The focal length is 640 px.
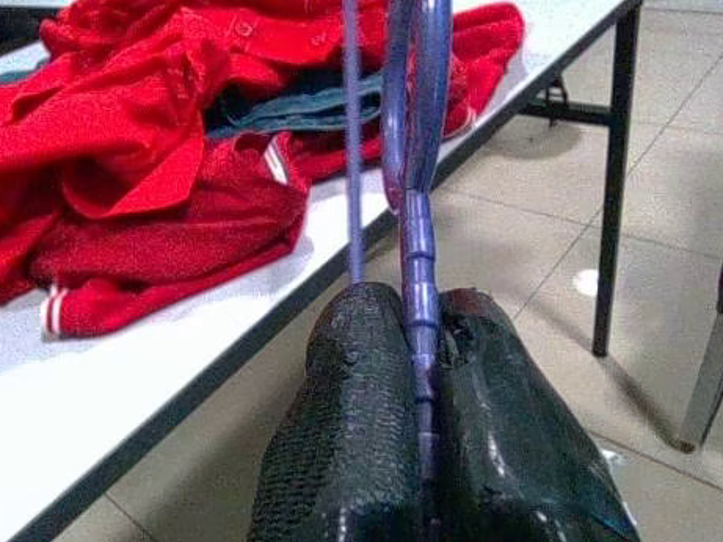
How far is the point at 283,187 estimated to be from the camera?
1.110ft

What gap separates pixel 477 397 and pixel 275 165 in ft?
1.042

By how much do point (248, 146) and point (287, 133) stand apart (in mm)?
29

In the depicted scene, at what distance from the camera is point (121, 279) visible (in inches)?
13.29

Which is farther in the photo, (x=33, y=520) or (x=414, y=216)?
(x=33, y=520)

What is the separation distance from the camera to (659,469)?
3.294 ft

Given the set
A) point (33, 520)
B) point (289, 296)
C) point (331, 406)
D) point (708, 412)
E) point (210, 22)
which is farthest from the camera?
point (708, 412)

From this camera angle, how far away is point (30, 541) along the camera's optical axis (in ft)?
0.801

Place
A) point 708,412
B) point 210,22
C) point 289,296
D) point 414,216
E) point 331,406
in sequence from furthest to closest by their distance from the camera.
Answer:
point 708,412 > point 210,22 > point 289,296 > point 414,216 > point 331,406

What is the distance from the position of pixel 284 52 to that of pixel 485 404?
38.8 cm

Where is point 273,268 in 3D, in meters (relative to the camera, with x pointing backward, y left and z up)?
(-0.342, 0.047, 0.001)

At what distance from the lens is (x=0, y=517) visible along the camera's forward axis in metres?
0.246

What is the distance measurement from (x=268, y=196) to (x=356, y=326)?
267 mm

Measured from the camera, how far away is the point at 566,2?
63.4 cm

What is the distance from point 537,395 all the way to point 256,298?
268 mm

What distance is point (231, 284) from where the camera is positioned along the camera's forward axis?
0.338 meters

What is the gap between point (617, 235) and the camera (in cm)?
103.3

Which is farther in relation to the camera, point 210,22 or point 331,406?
point 210,22

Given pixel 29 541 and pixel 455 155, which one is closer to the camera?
pixel 29 541

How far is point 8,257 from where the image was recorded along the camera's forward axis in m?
0.350

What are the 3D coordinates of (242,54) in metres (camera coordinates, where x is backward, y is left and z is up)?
(-0.409, 0.076, 0.139)

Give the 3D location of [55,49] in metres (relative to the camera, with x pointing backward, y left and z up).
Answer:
(-0.473, 0.227, 0.165)

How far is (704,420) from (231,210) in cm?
88.8
